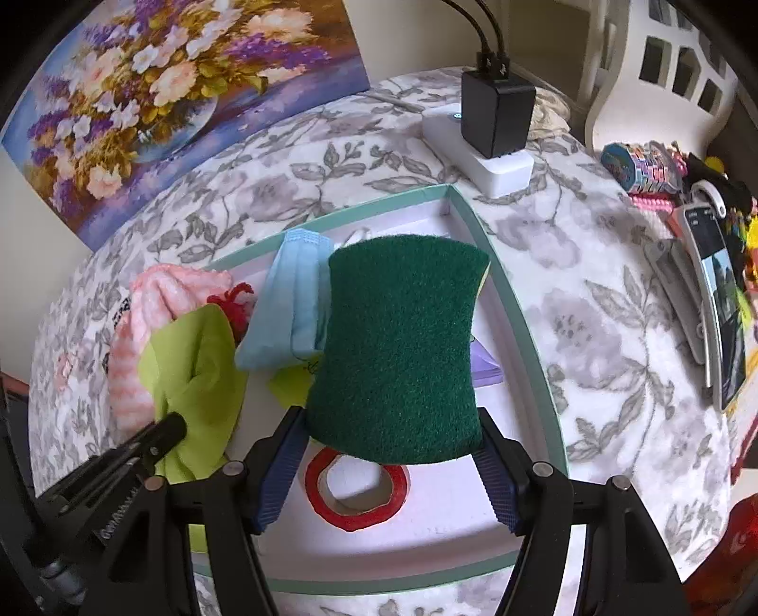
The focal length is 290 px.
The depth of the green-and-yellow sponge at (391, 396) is 9.9 centimeters.
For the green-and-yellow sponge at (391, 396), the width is 5.8 centimeters.
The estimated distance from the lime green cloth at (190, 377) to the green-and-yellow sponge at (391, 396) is 14.2 centimeters.
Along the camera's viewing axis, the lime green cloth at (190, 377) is 15.9 centimeters out.
